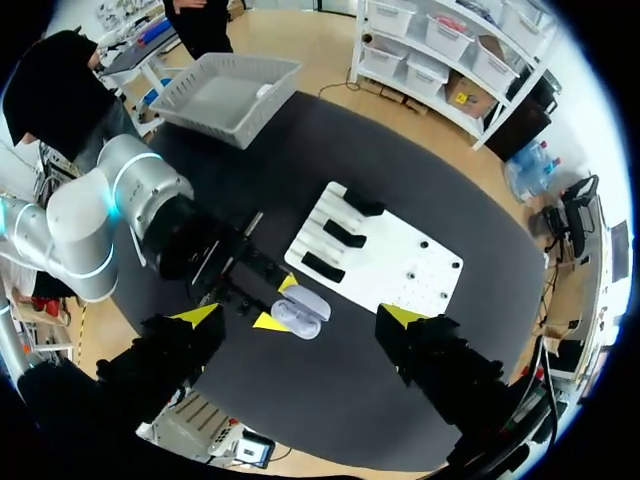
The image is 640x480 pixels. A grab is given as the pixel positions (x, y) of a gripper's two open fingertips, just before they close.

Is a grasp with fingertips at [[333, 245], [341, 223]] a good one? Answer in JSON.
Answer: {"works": true}

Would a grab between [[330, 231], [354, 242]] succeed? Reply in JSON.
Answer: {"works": false, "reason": "too_narrow"}

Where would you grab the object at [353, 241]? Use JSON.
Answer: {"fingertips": [[336, 248], [348, 226]]}

